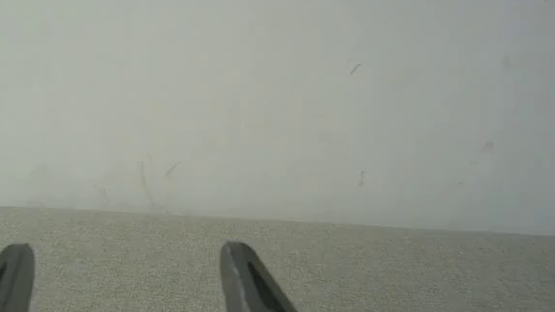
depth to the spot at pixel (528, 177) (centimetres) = 62
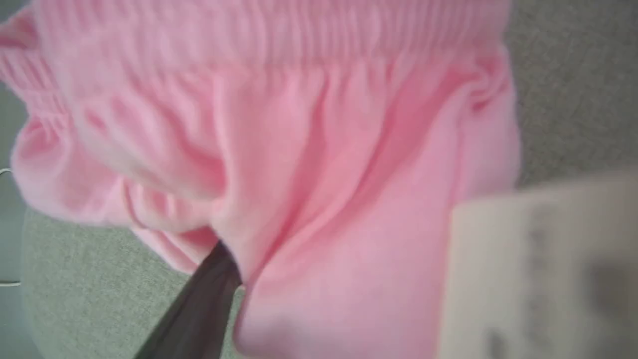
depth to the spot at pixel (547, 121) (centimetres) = 9
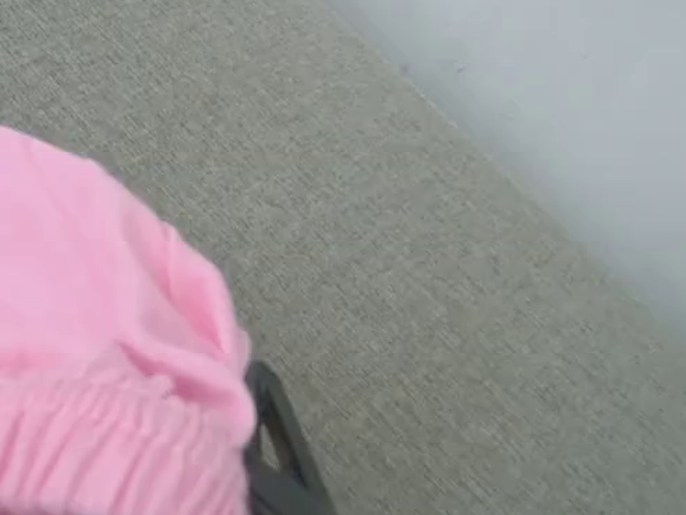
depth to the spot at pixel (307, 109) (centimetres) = 28
